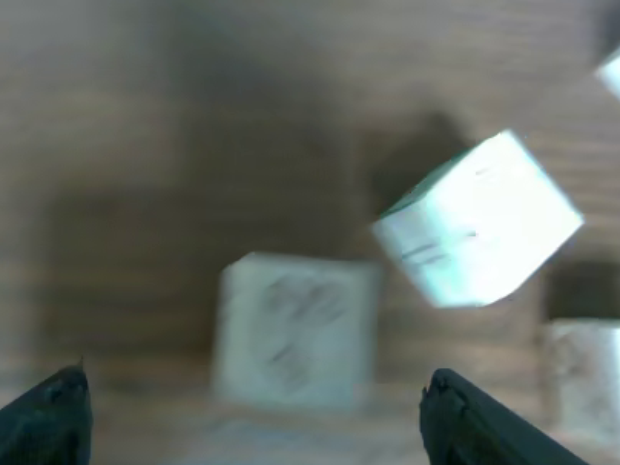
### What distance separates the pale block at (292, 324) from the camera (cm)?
11.0 cm, roughly.

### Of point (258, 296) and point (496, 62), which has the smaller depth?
Point (258, 296) is nearer the lens.

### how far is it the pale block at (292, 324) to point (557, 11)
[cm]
Straight line: 14.6 cm.

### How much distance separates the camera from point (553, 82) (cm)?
About 17.1 cm.

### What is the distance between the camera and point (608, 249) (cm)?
It's 16.6 cm away.

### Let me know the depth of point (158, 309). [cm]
Depth: 13.1 cm.

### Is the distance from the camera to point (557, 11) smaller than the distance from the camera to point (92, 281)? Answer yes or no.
No.

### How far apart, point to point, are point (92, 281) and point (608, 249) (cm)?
About 15.6 cm.

